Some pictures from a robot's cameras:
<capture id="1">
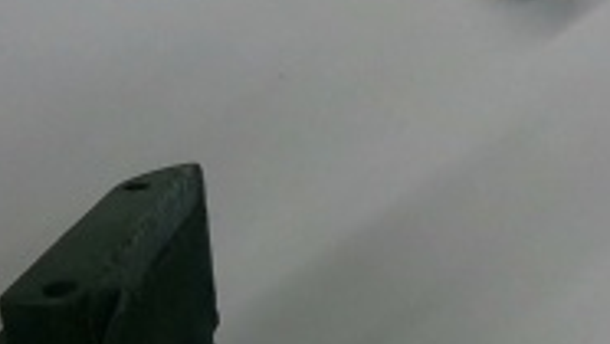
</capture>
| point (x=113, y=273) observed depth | 8 centimeters |
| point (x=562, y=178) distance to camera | 17 centimeters |
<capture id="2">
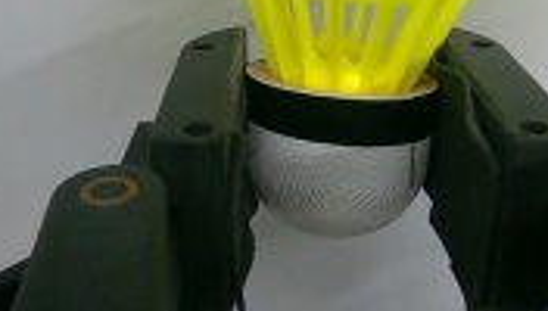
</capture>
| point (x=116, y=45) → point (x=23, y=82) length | 2 centimeters |
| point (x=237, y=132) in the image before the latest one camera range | 17 centimeters |
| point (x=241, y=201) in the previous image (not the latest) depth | 17 centimeters |
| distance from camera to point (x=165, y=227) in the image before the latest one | 9 centimeters |
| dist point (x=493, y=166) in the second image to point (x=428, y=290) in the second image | 7 centimeters |
